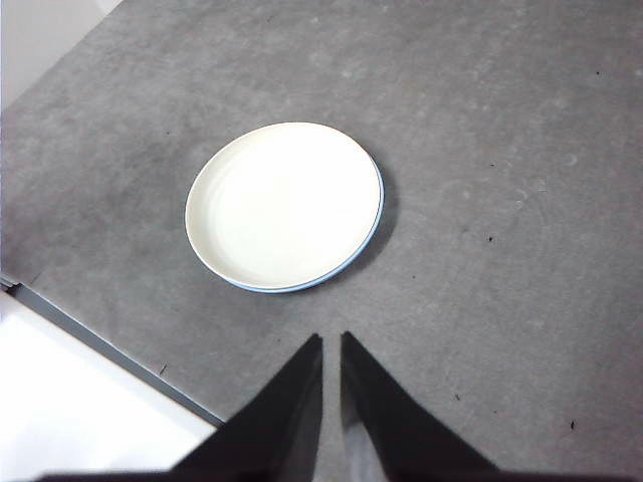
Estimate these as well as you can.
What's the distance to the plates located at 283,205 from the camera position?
48.6cm.
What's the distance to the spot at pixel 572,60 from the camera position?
51.0cm.
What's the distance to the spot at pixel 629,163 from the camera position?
43.0cm.
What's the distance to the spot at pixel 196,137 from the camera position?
58.9cm.
